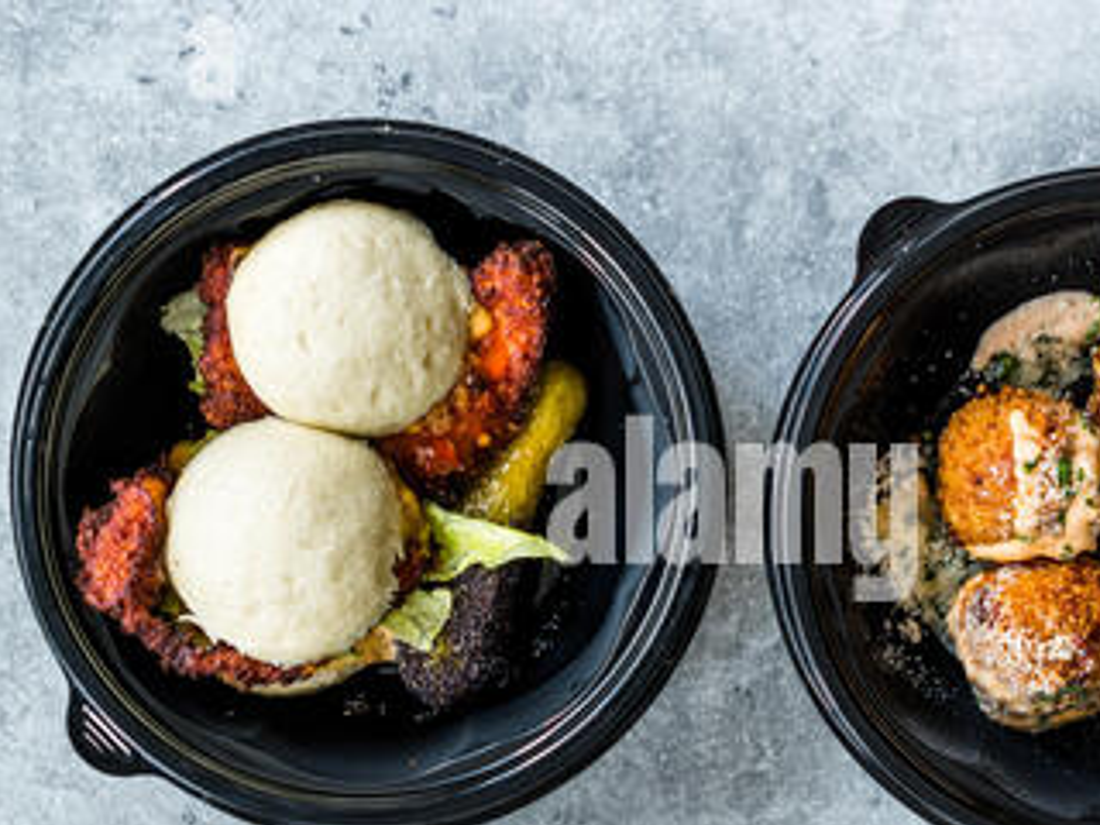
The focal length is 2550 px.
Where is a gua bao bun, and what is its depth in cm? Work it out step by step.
Location: (348, 317)
Opposite edges: (232, 287), (462, 348)
Size in the image = √((462 − 232)² + (348 − 287)²) = 238 px
Real size ≈ 5.9 cm
Distance = focal length × real size ÷ size in the image = 2550 × 5.9 ÷ 238 = 63.2 cm
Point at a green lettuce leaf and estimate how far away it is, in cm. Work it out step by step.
Location: (479, 544)
Opposite edges: (434, 541), (565, 551)
Size in the image = √((565 − 434)² + (551 − 541)²) = 131 px
Real size ≈ 3.3 cm
Distance = focal length × real size ÷ size in the image = 2550 × 3.3 ÷ 131 = 64.2 cm
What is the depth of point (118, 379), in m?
0.645
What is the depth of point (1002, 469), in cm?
64.5
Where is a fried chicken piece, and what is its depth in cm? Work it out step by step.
Location: (486, 372)
Opposite edges: (431, 493), (541, 245)
Size in the image = √((541 − 431)² + (493 − 245)²) = 271 px
Real size ≈ 6.8 cm
Distance = focal length × real size ÷ size in the image = 2550 × 6.8 ÷ 271 = 64.0 cm
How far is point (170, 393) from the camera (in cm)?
65.8
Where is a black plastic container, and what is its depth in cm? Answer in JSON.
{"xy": [149, 410], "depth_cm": 65.5}
